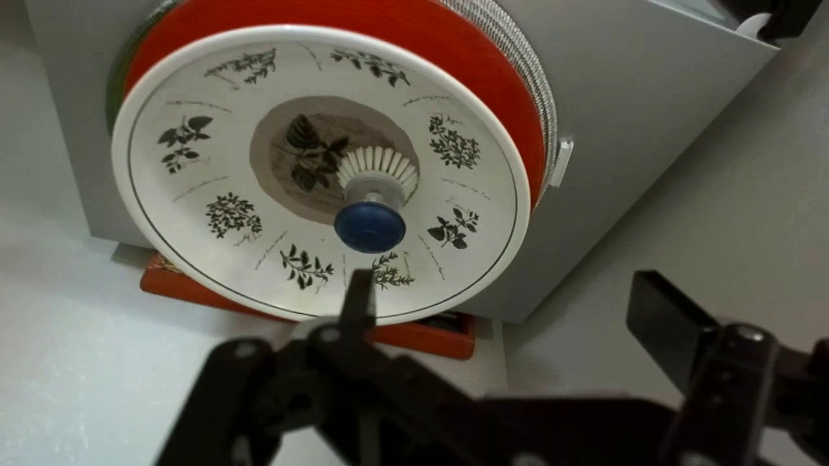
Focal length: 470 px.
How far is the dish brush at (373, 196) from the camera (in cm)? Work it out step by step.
Real size ≈ 9.0 cm
Opposite edges: (363, 251), (383, 148)
Size in the image = √((383 − 363)² + (251 − 148)²) = 105 px
Depth = focal length × real size / size in the image = 470 × 9.0 / 105 = 40.3 cm
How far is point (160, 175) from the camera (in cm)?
39.6
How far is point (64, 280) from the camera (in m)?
0.529
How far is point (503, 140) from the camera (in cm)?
32.3
